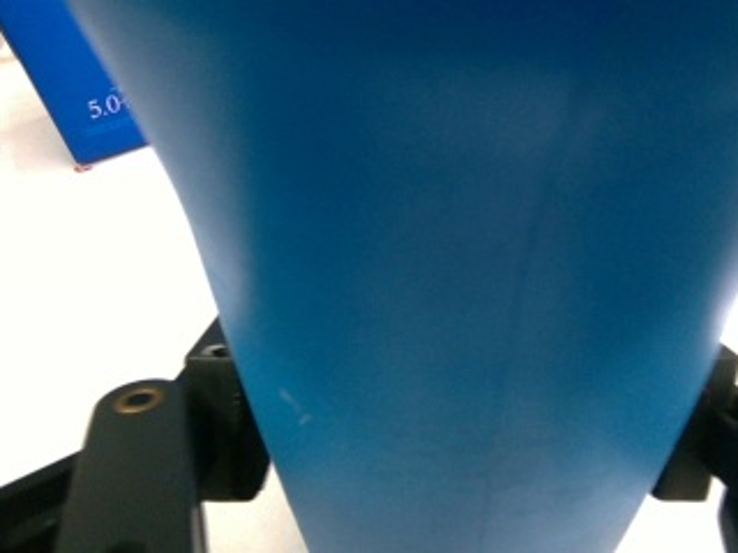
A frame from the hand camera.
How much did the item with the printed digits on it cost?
The photo doesn't show what it cost, so I can't tell.
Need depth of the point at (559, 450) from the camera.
about 55 millimetres
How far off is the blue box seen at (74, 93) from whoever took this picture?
about 285 millimetres
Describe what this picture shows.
A close-up view of a large, smooth blue object between the black fingers of a gripper, with part of another blue item with white print at the upper left, against a white background.
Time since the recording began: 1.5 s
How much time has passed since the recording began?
1.5 seconds have passed since the recording began.
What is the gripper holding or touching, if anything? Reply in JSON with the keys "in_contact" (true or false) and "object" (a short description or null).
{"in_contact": true, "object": "large smooth blue object"}
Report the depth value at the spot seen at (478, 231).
about 38 millimetres
